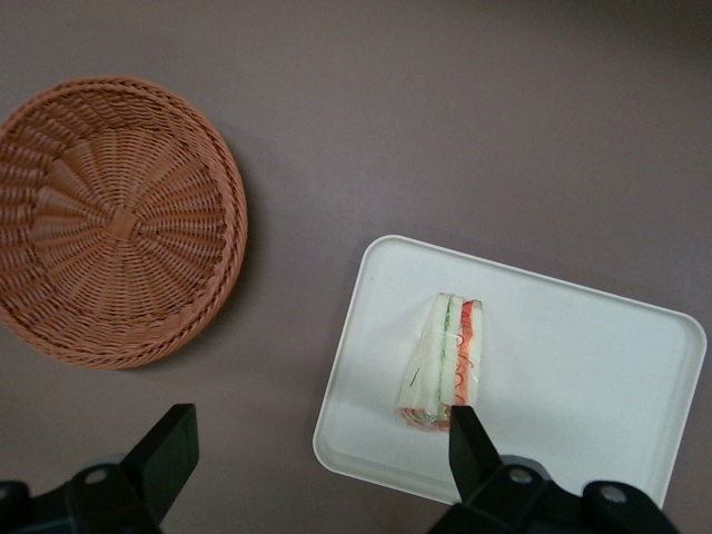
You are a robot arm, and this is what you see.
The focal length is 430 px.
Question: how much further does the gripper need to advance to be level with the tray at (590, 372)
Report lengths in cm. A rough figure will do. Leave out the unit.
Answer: 29

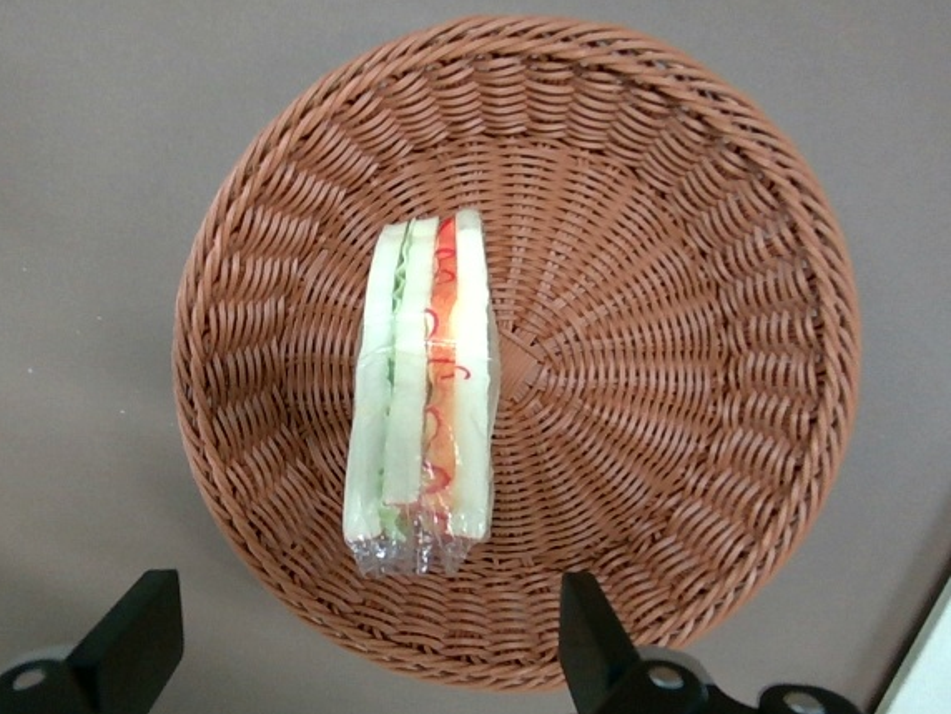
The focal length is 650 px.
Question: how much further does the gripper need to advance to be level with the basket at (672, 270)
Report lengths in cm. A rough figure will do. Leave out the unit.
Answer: 15

